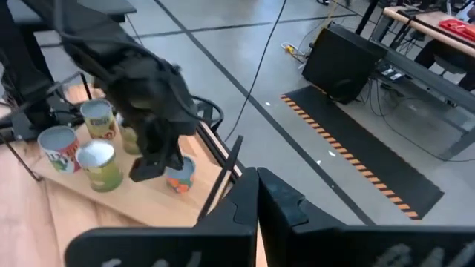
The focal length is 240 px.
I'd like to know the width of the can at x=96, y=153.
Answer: 5.7 cm or so.
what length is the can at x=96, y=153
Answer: 10.8 cm end to end.
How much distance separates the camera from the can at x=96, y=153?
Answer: Depth: 46.7 cm.
